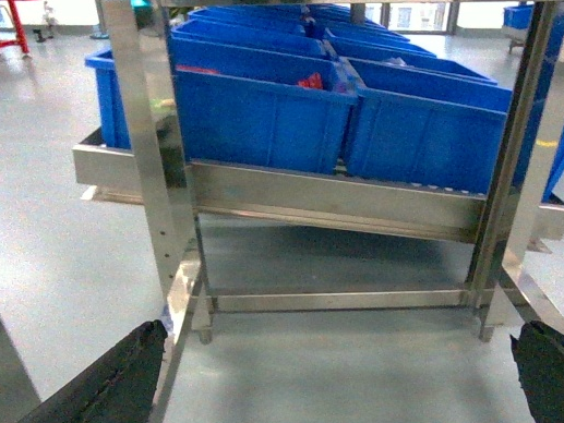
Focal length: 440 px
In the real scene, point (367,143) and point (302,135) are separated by 12.7 cm, point to point.
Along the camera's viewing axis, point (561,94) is 63.6 cm out.
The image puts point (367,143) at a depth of 85.0 cm.
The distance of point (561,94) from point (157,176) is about 64.5 cm.
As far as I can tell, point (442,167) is 88.1 cm from the camera.
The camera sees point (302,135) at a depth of 83.6 cm.
